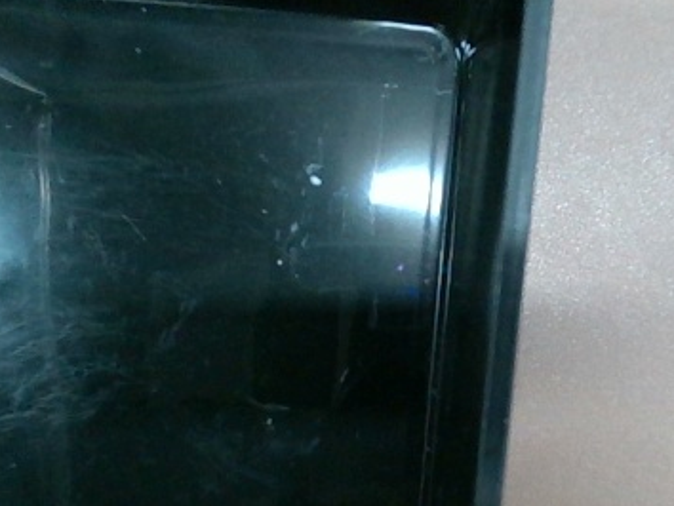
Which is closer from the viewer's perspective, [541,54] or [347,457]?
[541,54]

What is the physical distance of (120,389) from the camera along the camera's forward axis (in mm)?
183

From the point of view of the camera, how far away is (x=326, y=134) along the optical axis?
0.18 m

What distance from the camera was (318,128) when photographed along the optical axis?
0.18 metres

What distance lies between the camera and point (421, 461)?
172mm

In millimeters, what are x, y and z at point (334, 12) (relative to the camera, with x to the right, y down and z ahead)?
(0, -54, 174)

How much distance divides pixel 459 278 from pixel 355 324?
0.04 metres

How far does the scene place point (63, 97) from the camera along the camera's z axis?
0.18m

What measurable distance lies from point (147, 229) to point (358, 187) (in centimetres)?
5.1

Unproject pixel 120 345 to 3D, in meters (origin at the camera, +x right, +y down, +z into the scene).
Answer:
(-0.051, 0.023, 0.184)

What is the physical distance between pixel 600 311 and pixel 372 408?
0.06m

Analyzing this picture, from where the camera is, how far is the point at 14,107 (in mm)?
187

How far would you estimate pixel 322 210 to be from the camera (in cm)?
17.8

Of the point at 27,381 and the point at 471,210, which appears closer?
the point at 471,210

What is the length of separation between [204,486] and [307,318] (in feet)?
0.16

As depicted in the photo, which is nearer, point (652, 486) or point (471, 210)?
point (471, 210)

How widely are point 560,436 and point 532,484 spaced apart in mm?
15

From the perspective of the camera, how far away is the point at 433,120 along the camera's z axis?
174 mm

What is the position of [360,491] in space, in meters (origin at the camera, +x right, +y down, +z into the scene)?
(0.006, 0.058, 0.176)

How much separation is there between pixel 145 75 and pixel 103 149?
20 millimetres

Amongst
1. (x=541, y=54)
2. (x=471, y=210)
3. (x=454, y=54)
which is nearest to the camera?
(x=541, y=54)

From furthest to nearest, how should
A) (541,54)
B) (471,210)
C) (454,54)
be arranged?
(454,54) → (471,210) → (541,54)

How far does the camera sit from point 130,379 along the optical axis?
18.3 centimetres
